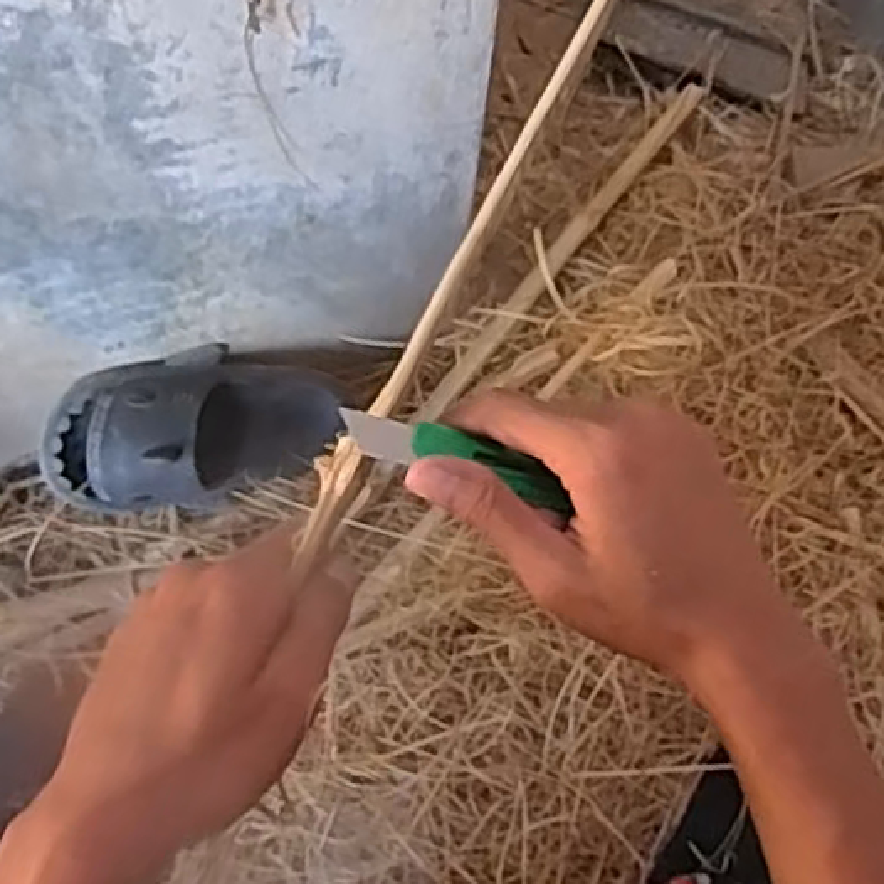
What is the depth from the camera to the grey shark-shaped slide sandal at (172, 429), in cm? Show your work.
Opposite edges: (37, 466), (341, 398)
Real size across the view ≈ 28.6 cm
Size in pixels = √((341 − 37)² + (466 − 398)²) = 312 px
Focal length ≈ 1070 px
Distance from the camera = focal length × real size ÷ size in pixels = 1070 × 28.6 ÷ 312 = 98.1 cm
